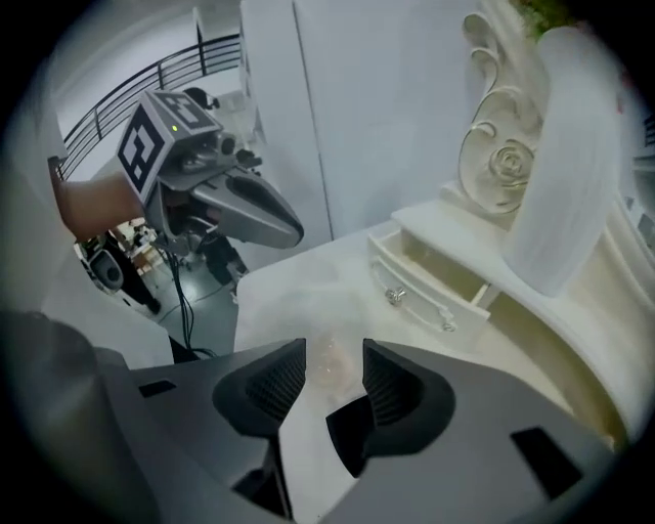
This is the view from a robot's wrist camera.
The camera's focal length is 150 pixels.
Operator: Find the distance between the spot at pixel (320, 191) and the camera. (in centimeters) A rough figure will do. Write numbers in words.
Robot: Eighty-two centimetres
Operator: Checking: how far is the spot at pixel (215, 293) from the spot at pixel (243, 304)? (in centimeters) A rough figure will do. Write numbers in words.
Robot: One hundred sixty-four centimetres
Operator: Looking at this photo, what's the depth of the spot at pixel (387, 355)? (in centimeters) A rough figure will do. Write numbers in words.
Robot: Seven centimetres
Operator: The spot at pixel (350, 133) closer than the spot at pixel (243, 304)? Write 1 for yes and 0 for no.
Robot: 0
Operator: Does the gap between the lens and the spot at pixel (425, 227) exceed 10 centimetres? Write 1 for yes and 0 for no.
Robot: 1
